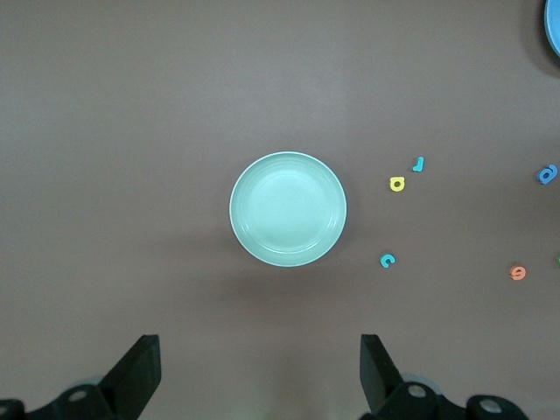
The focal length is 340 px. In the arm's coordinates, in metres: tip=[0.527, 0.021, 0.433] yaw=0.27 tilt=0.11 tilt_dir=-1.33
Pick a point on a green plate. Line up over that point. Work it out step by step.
Green plate: pixel (289, 200)
Going straight down, the gripper lands at: (277, 200)
Offset right in the image ≈ 0.020 m
Offset up in the image ≈ -0.002 m
Image right, in the arm's axes = (cos(yaw), sin(yaw)) = (cos(0.27), sin(0.27)) = (0.964, 0.267)
Image up, in the arm's axes = (-sin(yaw), cos(yaw)) = (-0.267, 0.964)
Move = offset right × image right + offset up × image up = 0.020 × (0.964, 0.267) + (-0.002) × (-0.267, 0.964) = (0.020, 0.003) m
Target = tip + move = (0.527, 0.021) + (0.020, 0.003) = (0.547, 0.024) m
Distance to move = √(0.020² + 0.003²) = 0.02022 m
Lined up before moving (within 0.02 m)? 0.02022 ≥ 0.02, so no
